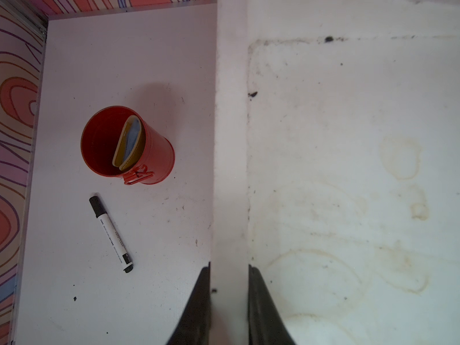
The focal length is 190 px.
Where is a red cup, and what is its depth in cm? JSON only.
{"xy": [152, 168], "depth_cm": 29.7}
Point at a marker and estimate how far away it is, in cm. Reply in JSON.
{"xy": [101, 213], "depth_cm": 35.7}
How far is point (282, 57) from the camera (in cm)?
13.1
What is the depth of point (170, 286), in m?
0.335
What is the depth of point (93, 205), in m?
0.359
